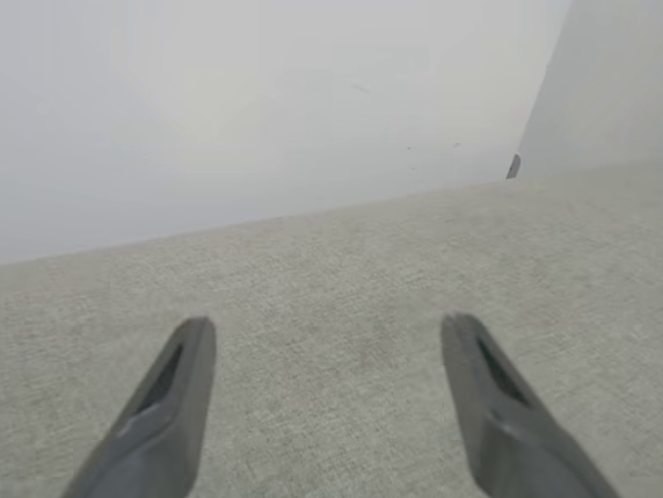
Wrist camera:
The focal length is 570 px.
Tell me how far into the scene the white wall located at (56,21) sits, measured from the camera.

31.2 centimetres

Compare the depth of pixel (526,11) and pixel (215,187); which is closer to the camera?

pixel (215,187)

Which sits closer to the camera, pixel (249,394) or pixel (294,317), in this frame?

pixel (249,394)

